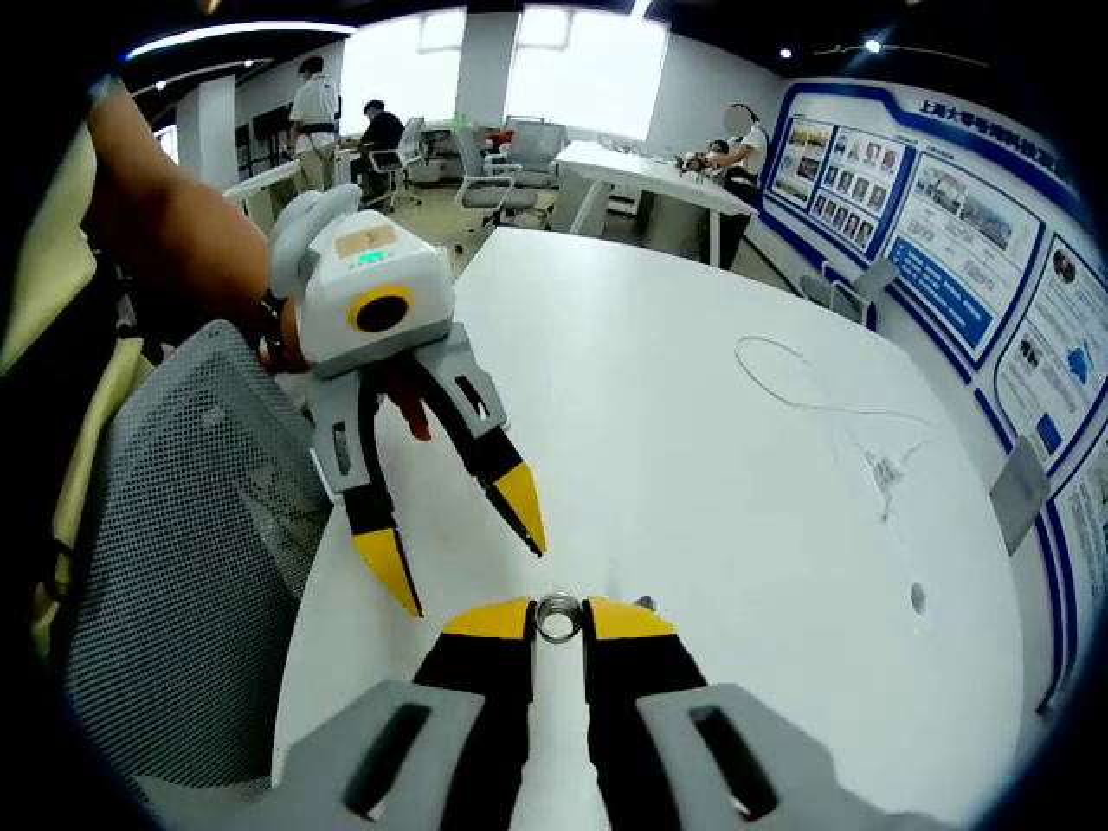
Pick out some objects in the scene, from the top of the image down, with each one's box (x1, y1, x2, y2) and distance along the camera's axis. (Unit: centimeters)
1. gray office chair: [365, 118, 424, 209], 246.4 cm
2. gray office chair: [485, 121, 568, 189], 245.6 cm
3. gray office chair: [452, 128, 545, 225], 196.9 cm
4. white desk: [556, 140, 755, 268], 158.7 cm
5. white desk: [334, 147, 362, 184], 217.5 cm
6. white desk: [275, 229, 1023, 829], 31.1 cm

